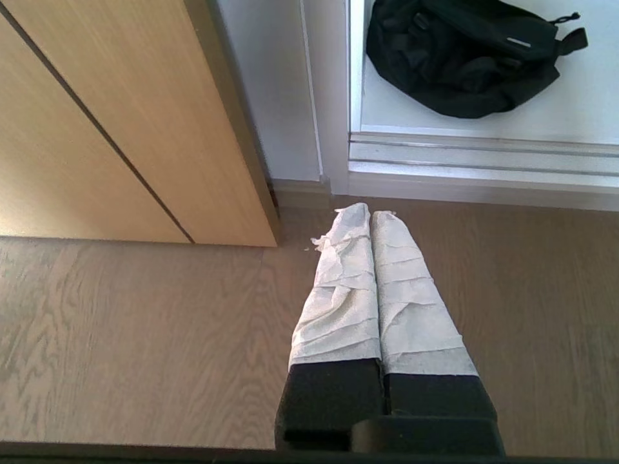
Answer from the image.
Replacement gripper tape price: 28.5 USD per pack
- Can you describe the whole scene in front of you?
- I'm looking down at a brown wood-grain floor, with a light wooden cabinet or panel on the left and a white wall and frame beside it. A black bag lies on a white surface at the upper right. My own two fingers, wrapped in whitish tape, point into the view from the bottom.
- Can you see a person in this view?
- No, nobody is in view.
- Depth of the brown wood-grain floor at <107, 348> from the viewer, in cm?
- 72.7 cm.
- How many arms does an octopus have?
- Eight arms.
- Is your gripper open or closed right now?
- My gripper is closed, with its two fingers together.
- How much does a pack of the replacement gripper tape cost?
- A pack of the replacement gripper tape costs 28.5 USD.
